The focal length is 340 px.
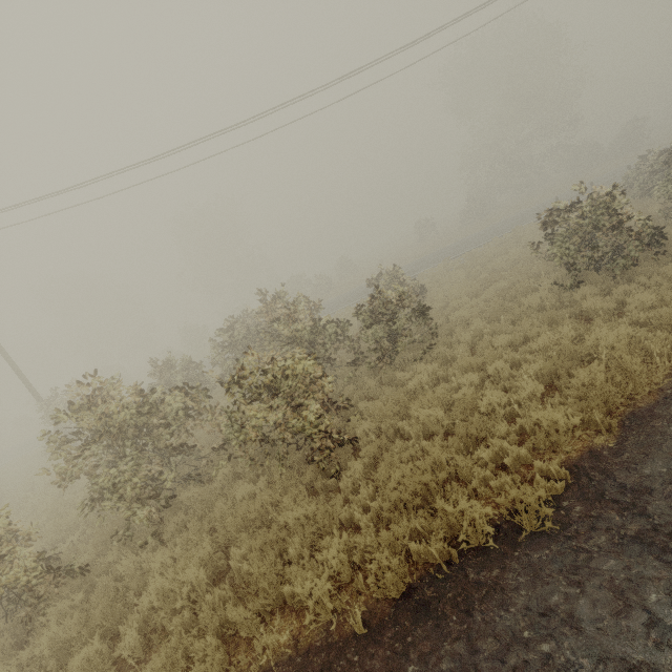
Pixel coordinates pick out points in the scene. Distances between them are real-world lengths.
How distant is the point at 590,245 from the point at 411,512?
8298 mm

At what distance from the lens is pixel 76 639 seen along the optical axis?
550 cm

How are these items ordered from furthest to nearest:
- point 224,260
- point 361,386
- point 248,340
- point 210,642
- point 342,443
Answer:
point 224,260 → point 248,340 → point 361,386 → point 342,443 → point 210,642

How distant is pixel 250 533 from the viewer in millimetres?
5902

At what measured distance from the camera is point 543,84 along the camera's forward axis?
3469 centimetres

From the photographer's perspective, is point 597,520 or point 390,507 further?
point 390,507

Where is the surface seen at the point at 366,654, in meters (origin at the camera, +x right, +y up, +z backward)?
(0.35, -3.64, -3.84)

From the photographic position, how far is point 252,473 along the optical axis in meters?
7.55

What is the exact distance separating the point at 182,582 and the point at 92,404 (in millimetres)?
4784

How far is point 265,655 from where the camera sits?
167 inches

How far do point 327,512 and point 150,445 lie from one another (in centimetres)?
561

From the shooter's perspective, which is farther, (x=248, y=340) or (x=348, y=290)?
(x=348, y=290)

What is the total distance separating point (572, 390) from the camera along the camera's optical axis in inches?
234

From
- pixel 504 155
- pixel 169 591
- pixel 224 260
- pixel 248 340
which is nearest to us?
pixel 169 591

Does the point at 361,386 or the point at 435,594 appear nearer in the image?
the point at 435,594

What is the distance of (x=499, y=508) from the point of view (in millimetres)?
4781

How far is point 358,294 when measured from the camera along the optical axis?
25.7 metres

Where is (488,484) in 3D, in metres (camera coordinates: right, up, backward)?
(2.38, -2.31, -5.23)

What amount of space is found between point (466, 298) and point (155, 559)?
1216 centimetres

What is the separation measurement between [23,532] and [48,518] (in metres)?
5.75
